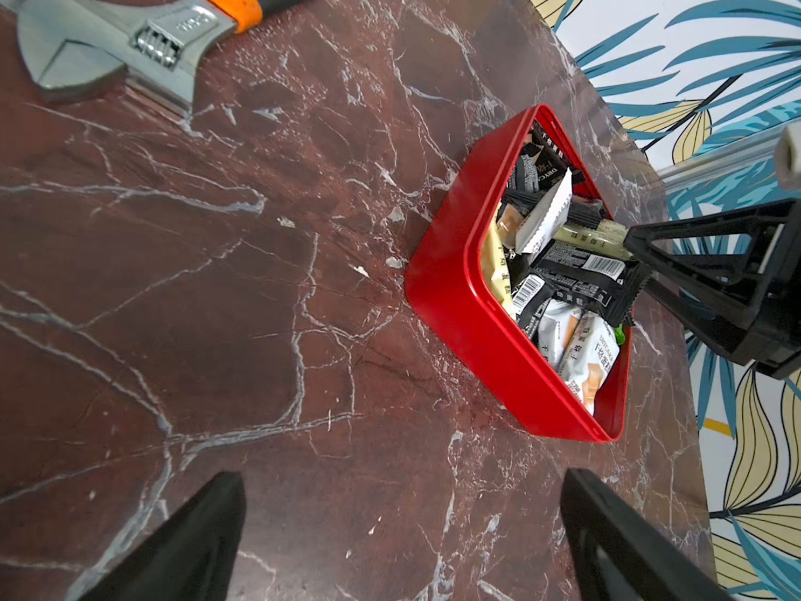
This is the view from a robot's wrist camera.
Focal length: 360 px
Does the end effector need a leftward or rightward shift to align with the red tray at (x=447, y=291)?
Right

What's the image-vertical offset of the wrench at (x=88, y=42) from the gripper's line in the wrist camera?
Up: 10.2 cm

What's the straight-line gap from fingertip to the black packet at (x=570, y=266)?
23.4 cm

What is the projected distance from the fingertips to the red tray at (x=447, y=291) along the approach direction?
11.9 cm

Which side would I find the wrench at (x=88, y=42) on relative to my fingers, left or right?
Left

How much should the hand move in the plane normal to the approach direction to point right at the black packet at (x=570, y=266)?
Right: 13.1 cm, then down: 3.0 cm

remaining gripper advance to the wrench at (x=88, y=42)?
10.0 cm

